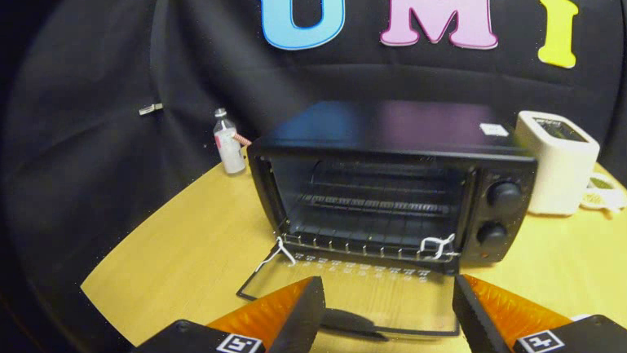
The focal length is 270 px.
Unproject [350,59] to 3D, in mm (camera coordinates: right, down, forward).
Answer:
(92, -406, 738)

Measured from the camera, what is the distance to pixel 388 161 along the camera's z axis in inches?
10.36

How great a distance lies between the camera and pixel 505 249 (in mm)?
267

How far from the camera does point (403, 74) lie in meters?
0.713

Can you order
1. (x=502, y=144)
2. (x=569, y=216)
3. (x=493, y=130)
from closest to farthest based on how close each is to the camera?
(x=502, y=144)
(x=493, y=130)
(x=569, y=216)

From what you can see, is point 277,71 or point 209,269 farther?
point 277,71

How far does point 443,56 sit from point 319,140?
61.2 centimetres

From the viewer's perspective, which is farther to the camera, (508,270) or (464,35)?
(464,35)

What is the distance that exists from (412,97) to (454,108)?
0.413 meters

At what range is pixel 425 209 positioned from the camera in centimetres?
37.3

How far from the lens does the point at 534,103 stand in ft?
1.995

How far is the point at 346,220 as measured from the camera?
0.393m

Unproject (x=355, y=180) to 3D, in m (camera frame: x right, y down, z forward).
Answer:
(0.071, 0.008, 0.448)

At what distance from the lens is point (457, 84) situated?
67.3cm

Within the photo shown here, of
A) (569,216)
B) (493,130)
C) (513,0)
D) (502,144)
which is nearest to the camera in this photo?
(502,144)

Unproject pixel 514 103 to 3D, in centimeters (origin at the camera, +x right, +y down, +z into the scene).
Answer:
(61.1, -27.3, 63.4)

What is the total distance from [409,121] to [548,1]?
811mm

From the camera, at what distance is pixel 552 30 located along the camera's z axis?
0.458 meters

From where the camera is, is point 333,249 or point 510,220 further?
point 333,249

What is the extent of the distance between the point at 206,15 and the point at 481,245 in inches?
42.37

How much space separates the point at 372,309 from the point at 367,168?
0.268 m

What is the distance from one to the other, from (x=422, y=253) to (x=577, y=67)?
0.909m

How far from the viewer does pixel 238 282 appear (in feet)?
1.194
